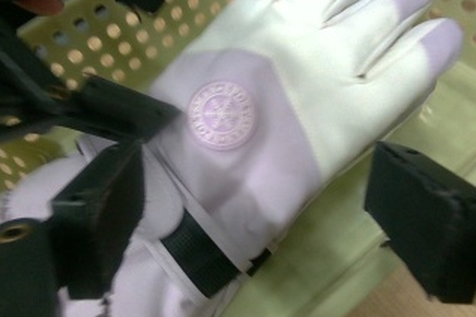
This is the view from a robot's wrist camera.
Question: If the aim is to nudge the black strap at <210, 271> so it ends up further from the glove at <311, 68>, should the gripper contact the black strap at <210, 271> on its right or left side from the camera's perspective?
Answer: right

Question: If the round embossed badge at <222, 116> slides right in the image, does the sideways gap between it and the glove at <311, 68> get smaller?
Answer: yes

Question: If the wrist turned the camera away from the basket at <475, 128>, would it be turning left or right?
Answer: left

